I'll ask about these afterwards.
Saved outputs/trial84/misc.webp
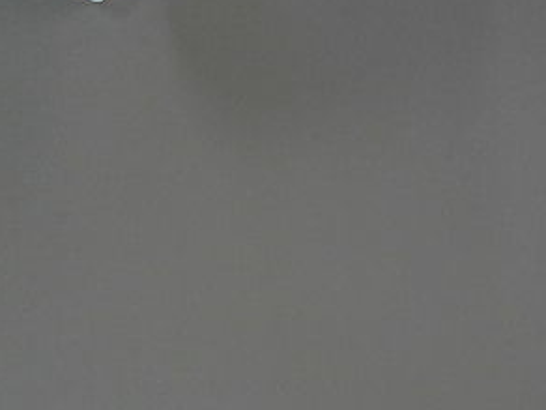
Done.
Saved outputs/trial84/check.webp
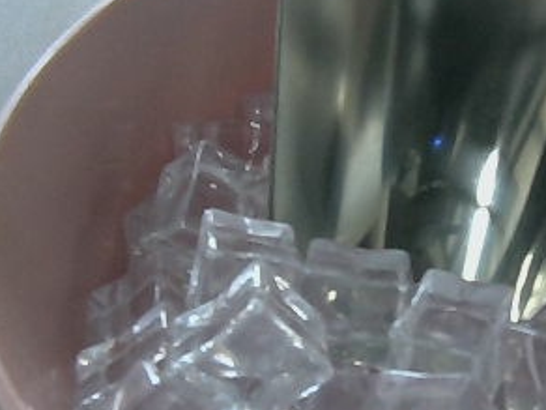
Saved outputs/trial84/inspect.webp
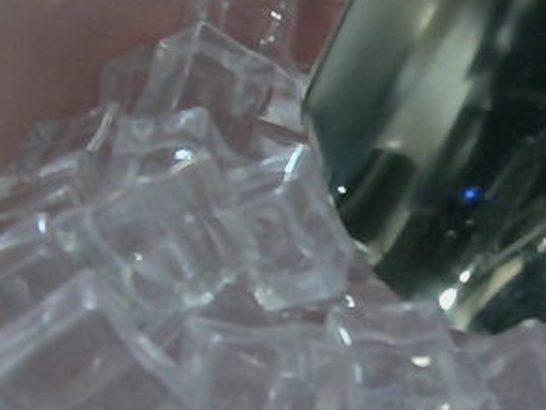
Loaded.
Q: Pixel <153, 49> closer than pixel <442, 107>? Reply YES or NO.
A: NO.
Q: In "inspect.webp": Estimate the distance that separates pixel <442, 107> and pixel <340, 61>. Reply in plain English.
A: From pixel <442, 107> to pixel <340, 61> it is 2.7 cm.
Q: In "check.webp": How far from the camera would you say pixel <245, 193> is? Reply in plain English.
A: From the lens, pixel <245, 193> is about 21.5 cm away.
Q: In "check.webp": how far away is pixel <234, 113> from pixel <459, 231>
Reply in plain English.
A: The direct distance between pixel <459, 231> and pixel <234, 113> works out to 8.3 cm.
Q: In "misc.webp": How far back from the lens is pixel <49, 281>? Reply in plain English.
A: Pixel <49, 281> sits 35.9 cm from the camera.
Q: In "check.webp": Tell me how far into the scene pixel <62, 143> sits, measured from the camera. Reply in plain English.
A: Along the camera's viewing axis, pixel <62, 143> is 21.4 cm out.
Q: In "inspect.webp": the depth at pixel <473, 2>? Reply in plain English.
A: Pixel <473, 2> has a depth from the camera of 17.9 cm.
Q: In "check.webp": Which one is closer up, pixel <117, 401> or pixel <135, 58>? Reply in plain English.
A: Depth-wise, of pixel <117, 401> and pixel <135, 58>, the nearer is pixel <117, 401>.
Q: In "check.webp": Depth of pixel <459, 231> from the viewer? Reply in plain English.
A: Relative to the camera, pixel <459, 231> sits at a depth of 18.8 cm.
